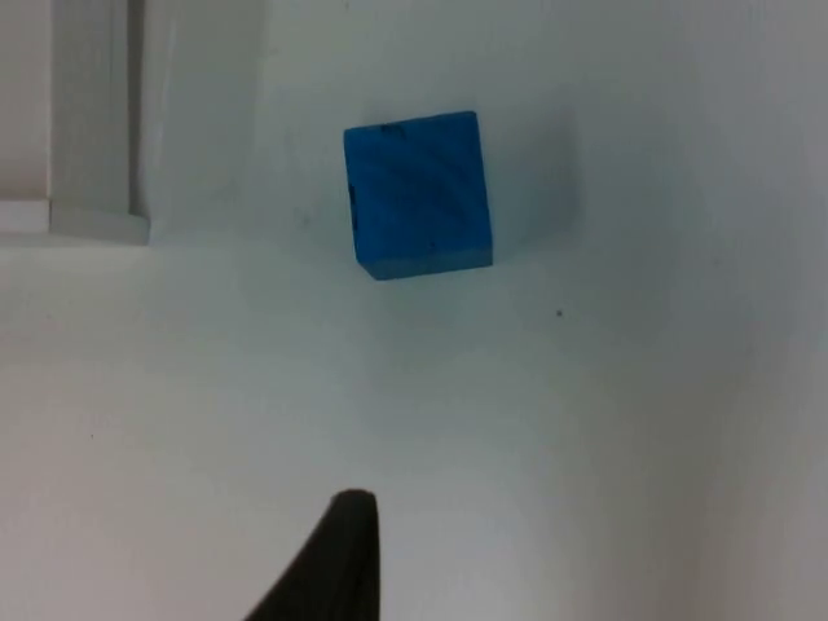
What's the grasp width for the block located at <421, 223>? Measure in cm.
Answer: About 4.9cm, judging by the image.
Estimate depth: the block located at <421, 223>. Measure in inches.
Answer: Looks like 11.2in.
